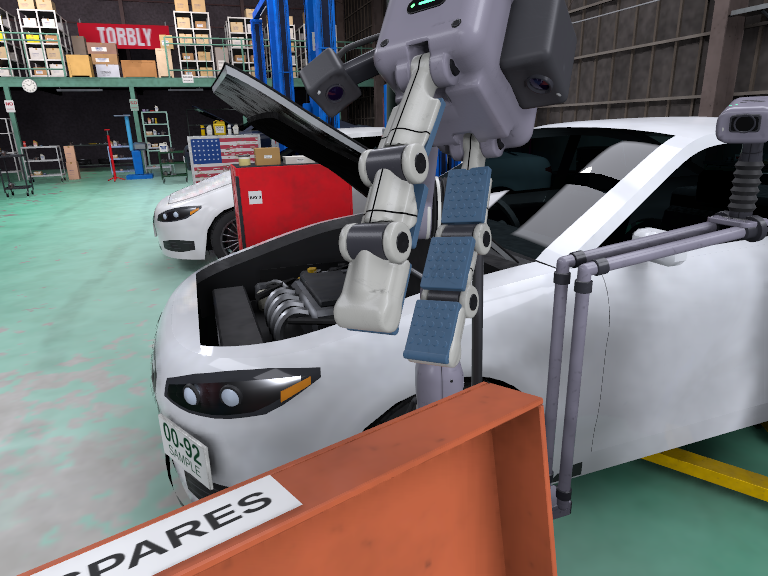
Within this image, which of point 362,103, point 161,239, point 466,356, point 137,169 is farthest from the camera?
point 362,103

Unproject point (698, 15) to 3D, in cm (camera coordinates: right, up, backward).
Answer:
(480.3, 416.2, -794.8)

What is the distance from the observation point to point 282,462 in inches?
61.34

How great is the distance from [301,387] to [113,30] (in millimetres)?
23478

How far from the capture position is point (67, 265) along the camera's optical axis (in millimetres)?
5959

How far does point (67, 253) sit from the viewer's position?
655.4 cm

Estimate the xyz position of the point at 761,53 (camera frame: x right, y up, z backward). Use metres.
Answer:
(5.193, 3.226, -7.159)

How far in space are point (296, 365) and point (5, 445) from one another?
1.963 meters

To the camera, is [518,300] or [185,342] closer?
[518,300]

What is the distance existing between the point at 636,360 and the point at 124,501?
6.813 ft

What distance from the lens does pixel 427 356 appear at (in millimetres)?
225

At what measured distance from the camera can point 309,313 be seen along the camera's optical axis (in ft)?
6.988

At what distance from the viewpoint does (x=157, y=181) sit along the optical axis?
15.582 meters

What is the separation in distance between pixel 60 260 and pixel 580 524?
637.4 cm

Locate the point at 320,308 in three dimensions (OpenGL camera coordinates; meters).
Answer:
(-0.259, -0.083, -2.119)

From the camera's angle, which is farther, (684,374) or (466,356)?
(684,374)

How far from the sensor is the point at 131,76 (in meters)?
18.268

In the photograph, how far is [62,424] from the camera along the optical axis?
2.708 meters

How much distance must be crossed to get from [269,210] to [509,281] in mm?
2837

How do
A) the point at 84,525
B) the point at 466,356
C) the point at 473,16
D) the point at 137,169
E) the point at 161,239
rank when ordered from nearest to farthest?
the point at 473,16 < the point at 466,356 < the point at 84,525 < the point at 161,239 < the point at 137,169

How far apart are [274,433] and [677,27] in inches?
375.48

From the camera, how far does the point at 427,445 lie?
0.840 feet

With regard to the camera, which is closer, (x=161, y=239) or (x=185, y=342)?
(x=185, y=342)
